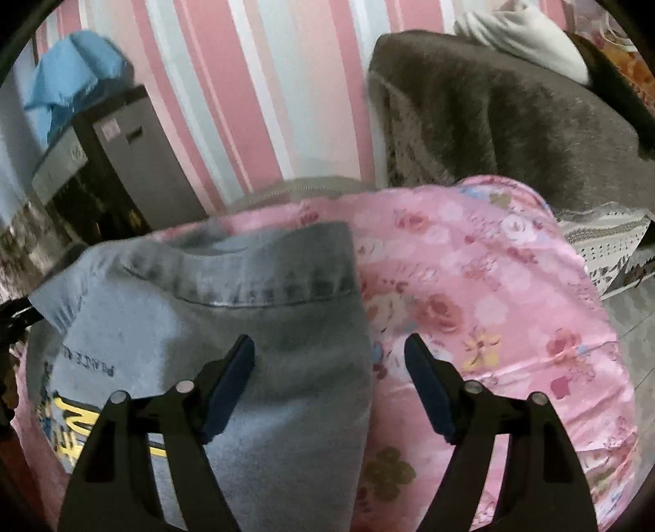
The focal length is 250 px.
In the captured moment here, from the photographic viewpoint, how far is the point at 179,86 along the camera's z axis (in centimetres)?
48.0

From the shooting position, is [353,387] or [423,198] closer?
[353,387]

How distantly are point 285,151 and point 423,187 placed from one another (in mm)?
555

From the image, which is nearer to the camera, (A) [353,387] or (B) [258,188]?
(A) [353,387]

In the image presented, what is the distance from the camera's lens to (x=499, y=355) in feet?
0.42

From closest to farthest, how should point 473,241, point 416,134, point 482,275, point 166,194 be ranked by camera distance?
point 482,275
point 473,241
point 416,134
point 166,194

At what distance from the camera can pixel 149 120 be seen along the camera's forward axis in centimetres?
50.7

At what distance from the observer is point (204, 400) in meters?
0.07

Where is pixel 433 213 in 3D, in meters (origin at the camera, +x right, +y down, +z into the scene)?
(0.101, -0.054, 0.223)

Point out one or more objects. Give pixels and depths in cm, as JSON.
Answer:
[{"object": "brown covered sofa", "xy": [512, 123], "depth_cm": 18.1}, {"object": "pink cloth", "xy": [491, 311], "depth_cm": 14.8}]

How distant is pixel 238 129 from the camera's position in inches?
24.35

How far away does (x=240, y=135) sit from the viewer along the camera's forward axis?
0.63 metres

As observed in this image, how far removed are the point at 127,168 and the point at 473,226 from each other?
715 millimetres

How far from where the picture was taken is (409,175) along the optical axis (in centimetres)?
52.8

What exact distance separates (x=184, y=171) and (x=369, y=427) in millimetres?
884

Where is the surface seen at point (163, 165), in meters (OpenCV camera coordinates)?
(-0.503, -0.319, 0.603)

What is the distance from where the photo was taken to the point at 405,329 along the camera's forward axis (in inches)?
6.18

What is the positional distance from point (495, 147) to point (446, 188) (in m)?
0.08
